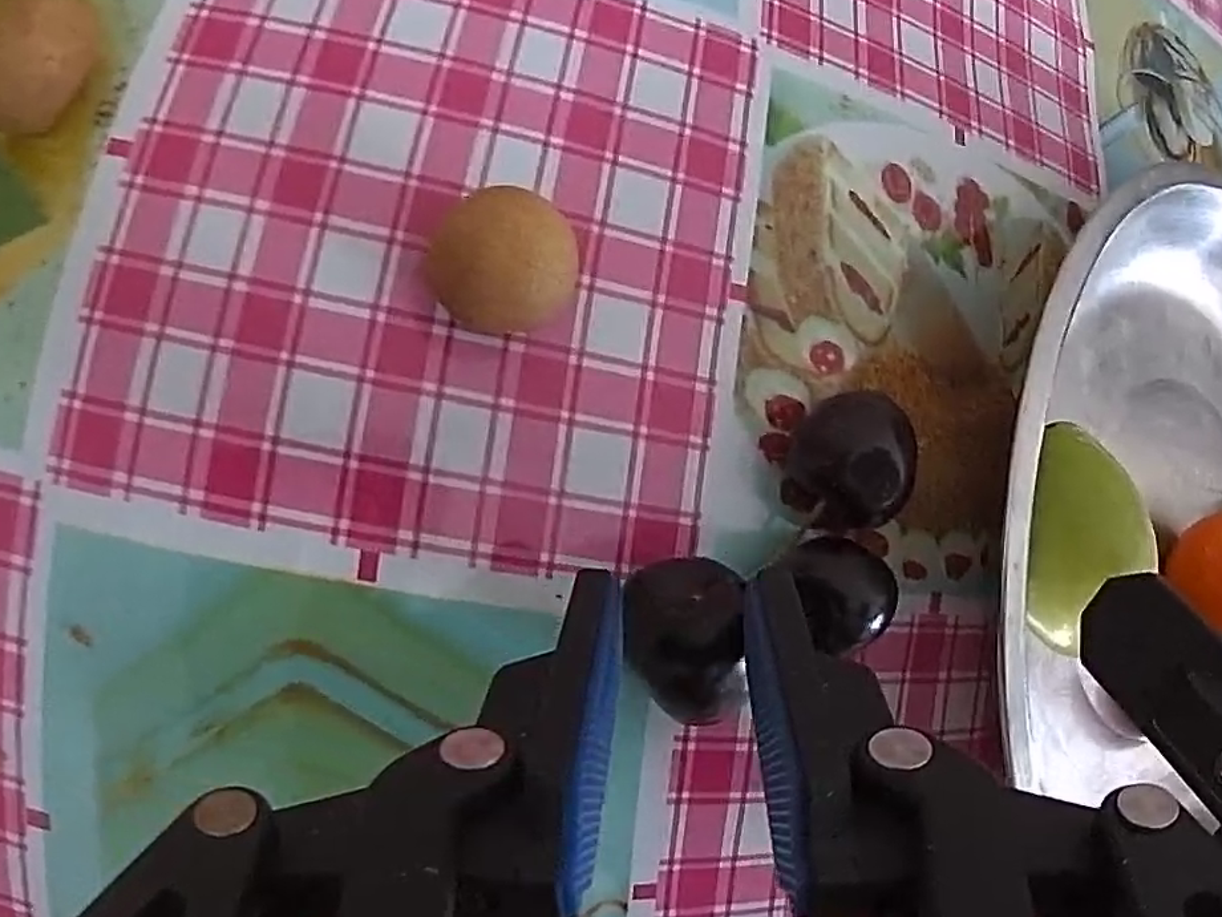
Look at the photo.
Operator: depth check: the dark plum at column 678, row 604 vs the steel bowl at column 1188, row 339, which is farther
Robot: the steel bowl
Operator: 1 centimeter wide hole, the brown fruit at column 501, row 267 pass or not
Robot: no
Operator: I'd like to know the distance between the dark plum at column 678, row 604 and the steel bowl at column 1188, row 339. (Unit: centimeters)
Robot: 20.8 centimeters
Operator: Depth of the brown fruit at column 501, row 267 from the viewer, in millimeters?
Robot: 129 millimeters
